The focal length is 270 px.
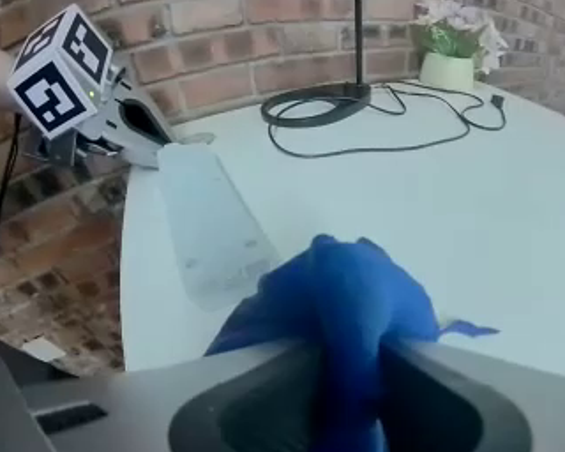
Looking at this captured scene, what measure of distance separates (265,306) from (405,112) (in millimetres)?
395

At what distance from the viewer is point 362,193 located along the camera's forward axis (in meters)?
0.244

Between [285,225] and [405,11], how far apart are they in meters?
0.551

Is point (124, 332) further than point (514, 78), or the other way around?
point (514, 78)

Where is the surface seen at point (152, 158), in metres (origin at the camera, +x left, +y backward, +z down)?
(0.152, -0.302, -0.074)

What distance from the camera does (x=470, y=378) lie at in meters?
0.057

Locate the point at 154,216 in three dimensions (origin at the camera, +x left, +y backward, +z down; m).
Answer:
(0.126, -0.264, -0.008)

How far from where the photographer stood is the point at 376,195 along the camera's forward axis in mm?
240

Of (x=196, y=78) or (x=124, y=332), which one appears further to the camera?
(x=196, y=78)

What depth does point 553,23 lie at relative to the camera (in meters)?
0.540

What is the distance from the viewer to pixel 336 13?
1.297ft

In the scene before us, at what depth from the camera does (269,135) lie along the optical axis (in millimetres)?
358

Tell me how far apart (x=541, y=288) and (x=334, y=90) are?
1.410ft

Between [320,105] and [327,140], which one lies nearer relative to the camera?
[327,140]

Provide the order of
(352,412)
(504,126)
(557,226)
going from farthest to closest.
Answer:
(504,126), (557,226), (352,412)

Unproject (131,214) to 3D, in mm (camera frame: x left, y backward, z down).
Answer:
(156, -273, -9)

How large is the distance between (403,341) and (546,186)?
29.1cm

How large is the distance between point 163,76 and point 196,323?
0.383 m

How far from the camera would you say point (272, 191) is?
266mm

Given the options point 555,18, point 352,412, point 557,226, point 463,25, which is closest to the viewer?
point 352,412

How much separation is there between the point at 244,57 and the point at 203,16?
93 mm

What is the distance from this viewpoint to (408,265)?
17.8cm

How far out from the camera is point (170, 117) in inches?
16.91
